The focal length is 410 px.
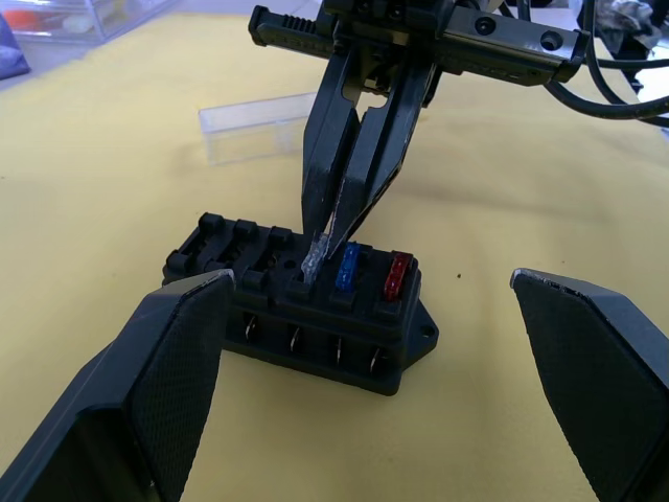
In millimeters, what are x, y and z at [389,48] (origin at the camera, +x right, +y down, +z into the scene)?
(20, -73, 148)

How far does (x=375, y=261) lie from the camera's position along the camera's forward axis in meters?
0.15

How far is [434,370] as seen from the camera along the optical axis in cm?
15.0

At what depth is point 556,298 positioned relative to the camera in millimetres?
84

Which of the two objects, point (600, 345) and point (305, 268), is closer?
point (600, 345)

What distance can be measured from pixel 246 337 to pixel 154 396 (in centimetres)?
8.6

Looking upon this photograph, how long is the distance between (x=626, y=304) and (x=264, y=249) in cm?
11.2

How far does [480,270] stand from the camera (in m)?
0.19

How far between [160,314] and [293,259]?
0.08m

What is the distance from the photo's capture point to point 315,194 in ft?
0.49

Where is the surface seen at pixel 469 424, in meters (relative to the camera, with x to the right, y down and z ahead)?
(0.045, 0.058, 0.135)

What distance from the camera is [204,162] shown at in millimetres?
255

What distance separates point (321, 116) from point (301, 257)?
52 millimetres

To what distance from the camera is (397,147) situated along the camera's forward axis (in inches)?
5.58

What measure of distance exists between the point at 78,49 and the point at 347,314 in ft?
1.72

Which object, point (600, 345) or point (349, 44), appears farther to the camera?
point (349, 44)

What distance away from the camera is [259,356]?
15.0 centimetres

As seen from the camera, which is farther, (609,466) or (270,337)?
(270,337)

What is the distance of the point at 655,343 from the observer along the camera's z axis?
0.06 m

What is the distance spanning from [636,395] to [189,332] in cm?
7.4

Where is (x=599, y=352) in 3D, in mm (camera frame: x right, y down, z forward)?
(46, 18, 70)
